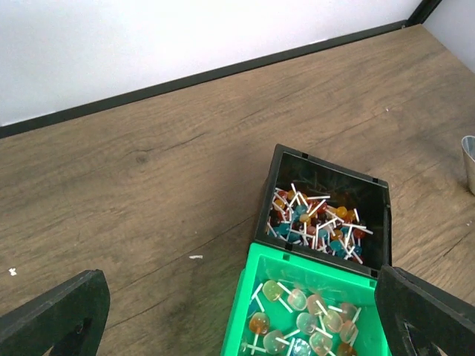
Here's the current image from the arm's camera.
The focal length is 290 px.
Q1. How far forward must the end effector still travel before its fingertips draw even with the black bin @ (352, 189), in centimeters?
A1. 24.7 cm

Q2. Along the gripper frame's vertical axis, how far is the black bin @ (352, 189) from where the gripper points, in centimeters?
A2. Down by 8.8 cm

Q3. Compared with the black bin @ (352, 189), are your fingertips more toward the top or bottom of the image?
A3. Bottom

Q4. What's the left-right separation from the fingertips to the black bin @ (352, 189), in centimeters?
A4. Right by 13.6 cm

